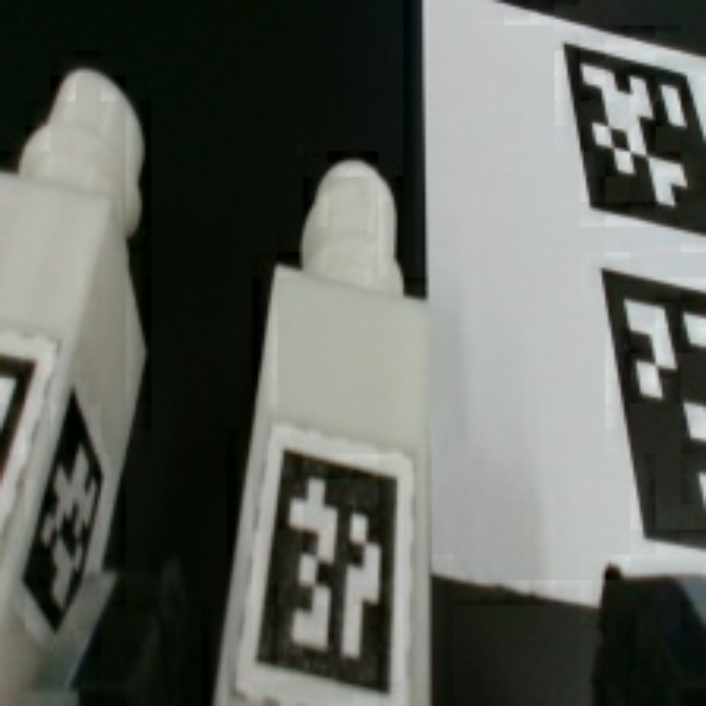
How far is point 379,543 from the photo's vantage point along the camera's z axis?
0.080 metres

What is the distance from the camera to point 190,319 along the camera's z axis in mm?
127

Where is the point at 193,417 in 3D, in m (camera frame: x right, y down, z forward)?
(-0.039, 0.009, 0.118)

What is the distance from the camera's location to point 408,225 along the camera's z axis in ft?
0.484

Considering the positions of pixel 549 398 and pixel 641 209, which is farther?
pixel 641 209

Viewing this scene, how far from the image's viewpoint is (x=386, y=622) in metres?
0.075

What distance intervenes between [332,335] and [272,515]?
23 millimetres

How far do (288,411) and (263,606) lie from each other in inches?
0.77

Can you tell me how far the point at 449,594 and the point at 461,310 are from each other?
47mm

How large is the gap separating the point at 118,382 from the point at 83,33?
0.293 feet

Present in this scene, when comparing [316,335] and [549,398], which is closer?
[316,335]

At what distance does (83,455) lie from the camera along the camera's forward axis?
93mm

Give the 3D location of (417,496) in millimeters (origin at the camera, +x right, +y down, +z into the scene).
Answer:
(10, 14, 83)

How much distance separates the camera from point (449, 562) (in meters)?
0.112

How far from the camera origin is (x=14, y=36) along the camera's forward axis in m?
0.156

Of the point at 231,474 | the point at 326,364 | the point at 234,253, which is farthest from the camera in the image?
the point at 234,253

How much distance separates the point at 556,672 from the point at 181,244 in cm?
10.9

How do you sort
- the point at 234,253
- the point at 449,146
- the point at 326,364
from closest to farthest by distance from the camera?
the point at 326,364, the point at 234,253, the point at 449,146

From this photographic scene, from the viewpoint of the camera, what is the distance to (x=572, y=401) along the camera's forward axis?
0.432ft

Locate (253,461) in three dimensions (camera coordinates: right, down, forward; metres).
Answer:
(-0.017, 0.011, 0.082)

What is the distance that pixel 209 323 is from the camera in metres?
0.127

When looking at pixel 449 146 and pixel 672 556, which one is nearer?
pixel 672 556

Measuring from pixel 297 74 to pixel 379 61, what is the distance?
2.9 centimetres
